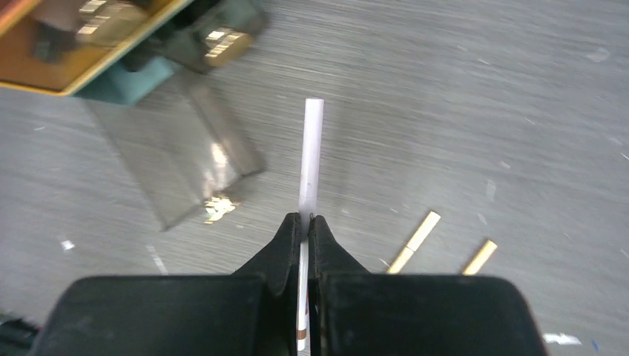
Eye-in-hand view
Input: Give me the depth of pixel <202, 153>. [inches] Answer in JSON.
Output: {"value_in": 12.3}
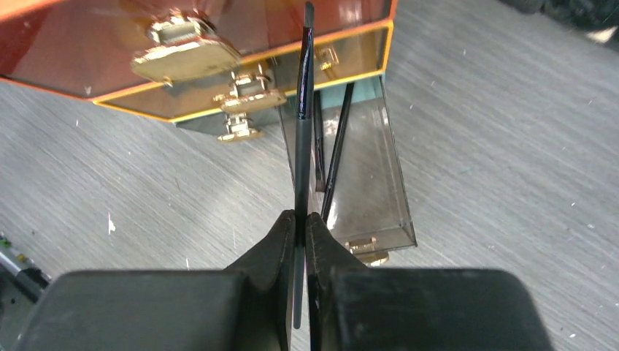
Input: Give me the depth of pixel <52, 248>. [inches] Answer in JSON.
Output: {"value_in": 14.1}
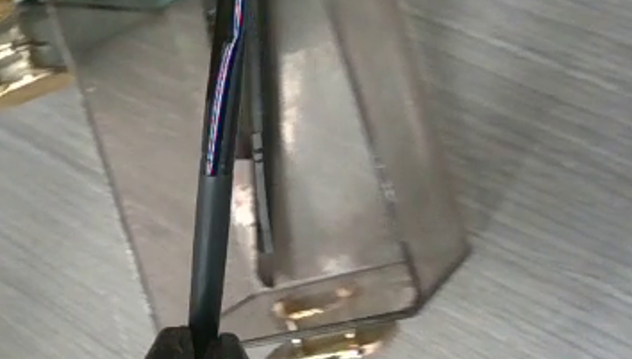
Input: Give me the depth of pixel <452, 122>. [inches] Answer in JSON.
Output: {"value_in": 9.7}
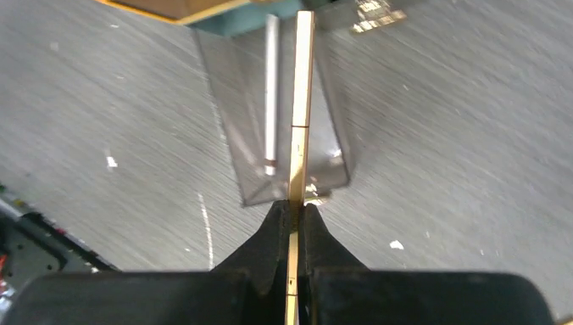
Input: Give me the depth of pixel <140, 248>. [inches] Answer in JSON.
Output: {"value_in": 14.7}
